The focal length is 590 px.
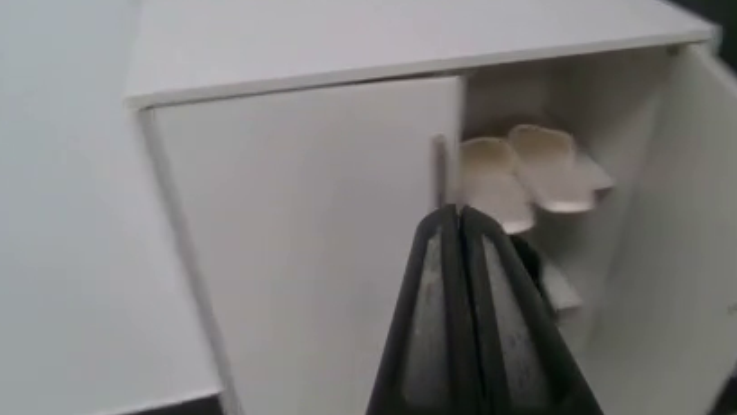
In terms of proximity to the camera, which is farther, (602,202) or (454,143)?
(602,202)

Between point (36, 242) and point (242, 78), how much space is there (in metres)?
0.536

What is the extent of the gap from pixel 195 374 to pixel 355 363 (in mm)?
478

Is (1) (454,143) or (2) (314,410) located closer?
(1) (454,143)

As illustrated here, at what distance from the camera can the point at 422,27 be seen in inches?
20.92

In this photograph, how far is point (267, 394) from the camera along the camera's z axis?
652 mm

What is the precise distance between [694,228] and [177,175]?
1.644 ft

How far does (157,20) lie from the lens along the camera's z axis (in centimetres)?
57.0

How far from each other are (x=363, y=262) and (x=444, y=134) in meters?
0.150

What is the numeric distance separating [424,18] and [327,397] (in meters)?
0.429

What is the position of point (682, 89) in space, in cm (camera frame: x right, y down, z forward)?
(31.3, -11.8, 57.4)

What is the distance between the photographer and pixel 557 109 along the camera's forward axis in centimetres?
84.2

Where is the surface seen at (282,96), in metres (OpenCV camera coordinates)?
(-0.065, -0.084, 0.463)

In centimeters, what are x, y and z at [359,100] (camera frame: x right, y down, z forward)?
(-0.6, -8.4, 47.8)

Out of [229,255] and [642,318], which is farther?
[642,318]

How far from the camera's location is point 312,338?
0.620 metres

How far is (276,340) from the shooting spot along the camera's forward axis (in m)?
0.605

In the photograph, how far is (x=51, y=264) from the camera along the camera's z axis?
0.845 m

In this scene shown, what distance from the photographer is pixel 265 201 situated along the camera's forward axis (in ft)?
1.672

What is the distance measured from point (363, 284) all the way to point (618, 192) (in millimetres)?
348

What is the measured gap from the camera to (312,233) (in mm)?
540
